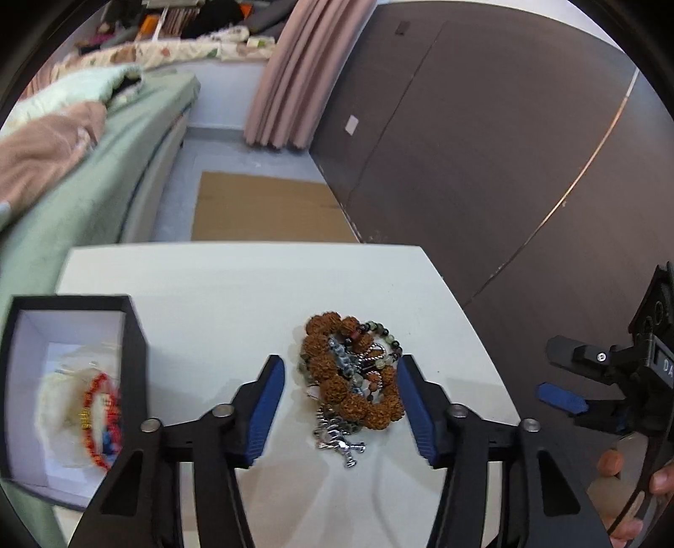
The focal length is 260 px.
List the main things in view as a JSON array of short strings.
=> ["table", "beaded bracelets", "open box", "bed", "curtain", "panelled wall", "flat sheet on the floor", "gripper jaws"]
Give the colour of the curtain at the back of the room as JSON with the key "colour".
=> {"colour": "pink"}
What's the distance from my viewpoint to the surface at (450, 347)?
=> 25.9 cm
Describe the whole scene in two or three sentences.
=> A pile of beaded bracelets with metal charms lies on a table between two gripper jaws, with an open box holding another bracelet to the left. Behind the table are a bed with bedding, a curtain and a cluttered ledge. A dark panelled wall runs along the right side, where another gripper and part of a hand can be seen.
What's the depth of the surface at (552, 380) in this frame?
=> 43.2 cm
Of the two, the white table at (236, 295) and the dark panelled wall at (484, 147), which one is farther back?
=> the dark panelled wall
